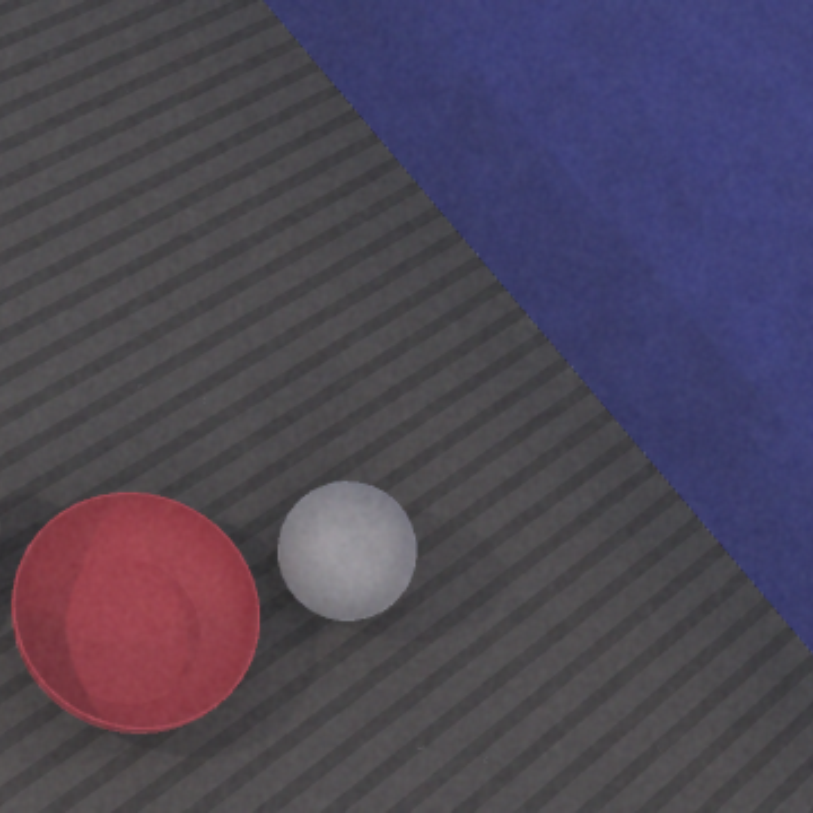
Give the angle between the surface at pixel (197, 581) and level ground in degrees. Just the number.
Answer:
37
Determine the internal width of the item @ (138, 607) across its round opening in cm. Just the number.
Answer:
9.5
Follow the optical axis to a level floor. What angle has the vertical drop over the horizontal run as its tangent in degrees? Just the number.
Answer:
56
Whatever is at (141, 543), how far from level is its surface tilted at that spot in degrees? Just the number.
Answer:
38
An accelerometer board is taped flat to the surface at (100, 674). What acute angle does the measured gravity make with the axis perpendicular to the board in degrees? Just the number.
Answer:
0
